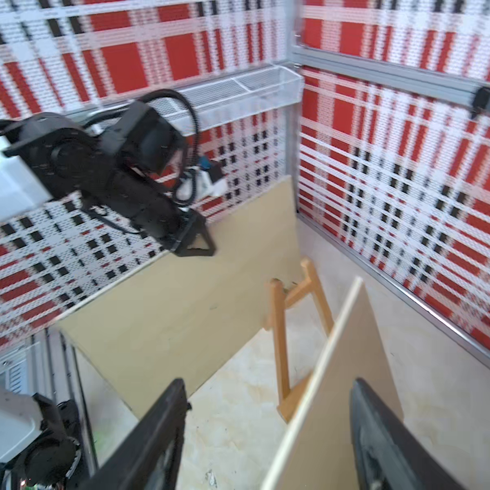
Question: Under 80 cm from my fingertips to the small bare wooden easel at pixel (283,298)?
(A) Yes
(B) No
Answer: A

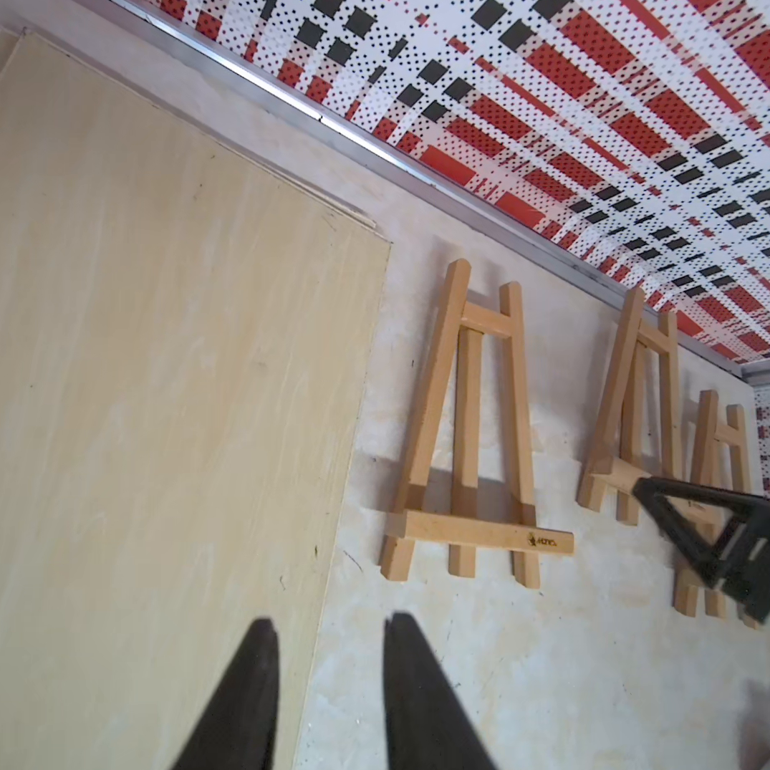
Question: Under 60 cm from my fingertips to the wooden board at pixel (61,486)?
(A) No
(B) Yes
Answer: B

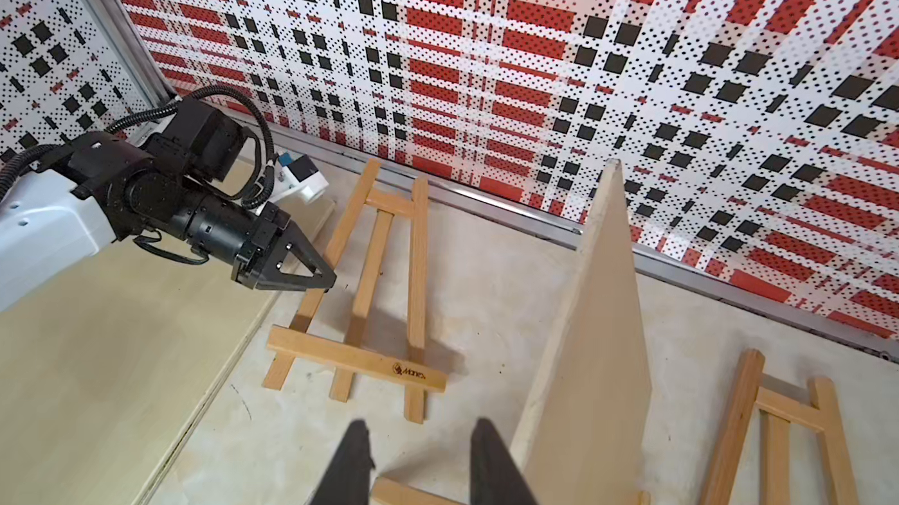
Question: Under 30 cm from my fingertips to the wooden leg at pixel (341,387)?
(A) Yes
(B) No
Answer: B

